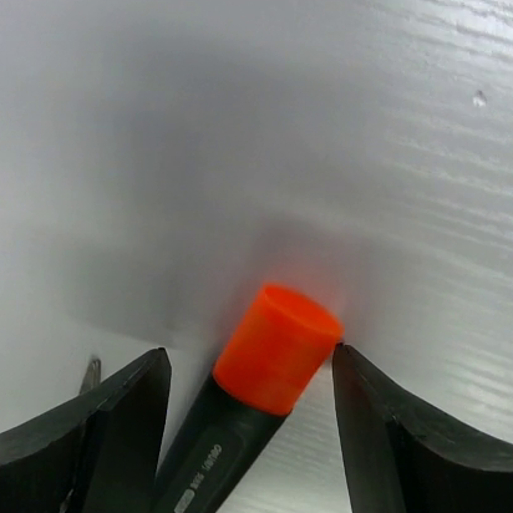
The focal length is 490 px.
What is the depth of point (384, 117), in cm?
12.5
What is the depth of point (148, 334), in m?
0.160
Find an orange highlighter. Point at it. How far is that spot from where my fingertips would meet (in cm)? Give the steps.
Where the fingertips would meet: at (250, 357), depth ≈ 14.9 cm
Orange highlighter: at (285, 336), depth ≈ 13.3 cm
Forward = object depth − fingertip depth = 13.3 − 14.9 = -1.6 cm
Right of the fingertips ≈ 1.0 cm
Down from the fingertips ≈ -0.8 cm
Distance = √(forward² + right² + down²) = √((-1.6)² + 1.0² + (-0.8)²) = 2.0 cm
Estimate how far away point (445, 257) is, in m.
0.137
